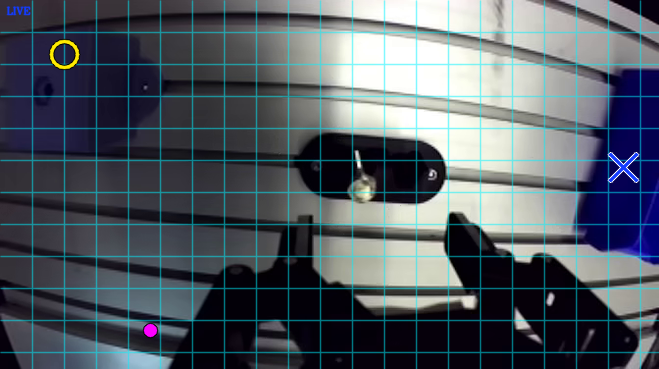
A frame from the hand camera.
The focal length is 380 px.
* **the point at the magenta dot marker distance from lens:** 0.306m
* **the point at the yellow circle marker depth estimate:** 0.177m
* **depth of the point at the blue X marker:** 0.234m
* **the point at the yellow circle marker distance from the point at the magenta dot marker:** 0.247m
